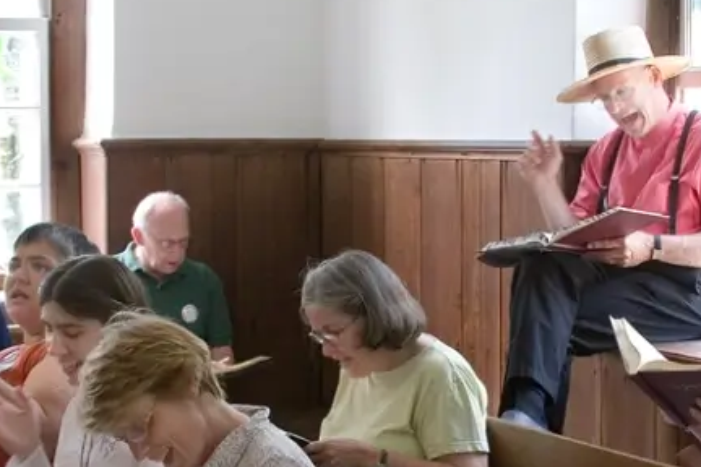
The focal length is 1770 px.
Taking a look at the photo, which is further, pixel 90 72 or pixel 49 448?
pixel 90 72

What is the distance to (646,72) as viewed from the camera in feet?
17.8

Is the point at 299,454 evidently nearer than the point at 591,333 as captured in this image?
Yes

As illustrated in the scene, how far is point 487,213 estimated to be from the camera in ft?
20.8

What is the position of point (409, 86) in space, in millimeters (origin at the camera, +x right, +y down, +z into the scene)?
(232, -573, 6923)

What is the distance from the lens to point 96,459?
358 centimetres

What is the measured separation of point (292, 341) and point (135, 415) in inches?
188

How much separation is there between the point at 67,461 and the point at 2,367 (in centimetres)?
68

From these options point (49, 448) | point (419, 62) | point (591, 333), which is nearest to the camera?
point (49, 448)

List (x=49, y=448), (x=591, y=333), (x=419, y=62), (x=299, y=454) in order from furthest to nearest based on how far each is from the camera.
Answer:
1. (x=419, y=62)
2. (x=591, y=333)
3. (x=49, y=448)
4. (x=299, y=454)

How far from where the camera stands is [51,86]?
7.88 meters

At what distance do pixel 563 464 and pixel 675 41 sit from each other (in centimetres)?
264

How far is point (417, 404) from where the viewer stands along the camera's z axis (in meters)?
3.81

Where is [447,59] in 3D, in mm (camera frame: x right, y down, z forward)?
(362, -653, 6647)

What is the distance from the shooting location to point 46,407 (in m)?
3.86

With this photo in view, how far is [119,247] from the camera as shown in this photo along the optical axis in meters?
7.54

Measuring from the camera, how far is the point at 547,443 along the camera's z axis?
11.9ft

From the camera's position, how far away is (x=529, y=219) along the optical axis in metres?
6.08

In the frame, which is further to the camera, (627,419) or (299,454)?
(627,419)

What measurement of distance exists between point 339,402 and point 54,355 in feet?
2.18

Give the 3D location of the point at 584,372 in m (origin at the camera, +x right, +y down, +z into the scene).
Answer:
(0.77, 0.46, 5.80)

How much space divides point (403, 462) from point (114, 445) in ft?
1.97

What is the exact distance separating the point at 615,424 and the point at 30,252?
6.69 ft
